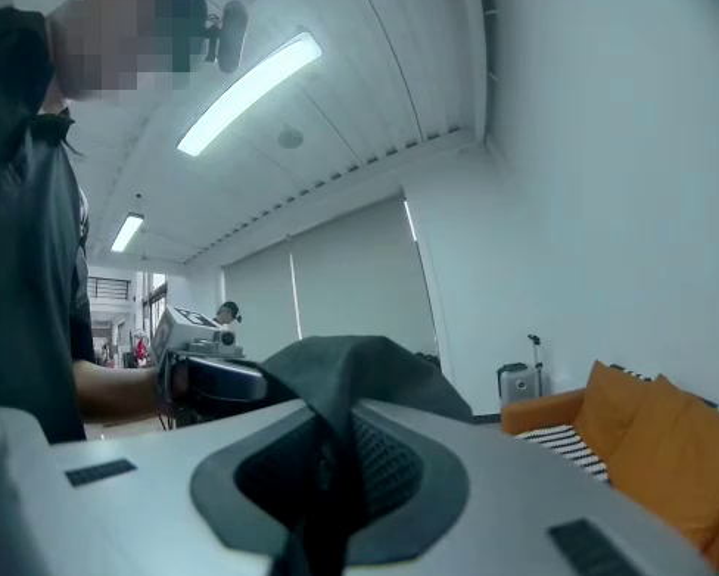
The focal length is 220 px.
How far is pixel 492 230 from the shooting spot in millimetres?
1883

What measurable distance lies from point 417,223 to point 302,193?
4.895 feet

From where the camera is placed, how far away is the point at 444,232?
206.5 centimetres

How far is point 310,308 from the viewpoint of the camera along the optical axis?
9.191 ft

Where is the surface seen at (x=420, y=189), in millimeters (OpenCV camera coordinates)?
(643, -1014, 2183)

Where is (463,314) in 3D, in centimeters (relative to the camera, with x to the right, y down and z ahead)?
(93.6, 23.8, 194.1)

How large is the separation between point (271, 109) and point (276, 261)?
207.9 centimetres

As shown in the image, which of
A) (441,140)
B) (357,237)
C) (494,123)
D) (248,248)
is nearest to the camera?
(494,123)

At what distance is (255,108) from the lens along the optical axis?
132.7 cm

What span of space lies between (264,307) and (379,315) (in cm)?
177.4

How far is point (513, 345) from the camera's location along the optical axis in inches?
68.50

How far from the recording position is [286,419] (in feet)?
0.27

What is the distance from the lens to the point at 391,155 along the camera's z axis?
2.23m

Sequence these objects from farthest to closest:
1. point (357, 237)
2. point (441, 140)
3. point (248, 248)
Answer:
1. point (248, 248)
2. point (357, 237)
3. point (441, 140)

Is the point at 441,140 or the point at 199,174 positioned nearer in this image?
the point at 199,174

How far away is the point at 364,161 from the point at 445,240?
124.2 centimetres

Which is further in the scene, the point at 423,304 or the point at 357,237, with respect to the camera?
the point at 357,237

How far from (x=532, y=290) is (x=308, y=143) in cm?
241.8

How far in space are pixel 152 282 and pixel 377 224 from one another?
6930 millimetres

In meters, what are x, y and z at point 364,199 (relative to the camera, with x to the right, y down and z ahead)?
(0.072, -1.042, 2.537)

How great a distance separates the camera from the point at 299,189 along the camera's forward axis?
8.399ft

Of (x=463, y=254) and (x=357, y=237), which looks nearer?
(x=463, y=254)

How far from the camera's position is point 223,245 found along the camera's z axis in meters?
3.29
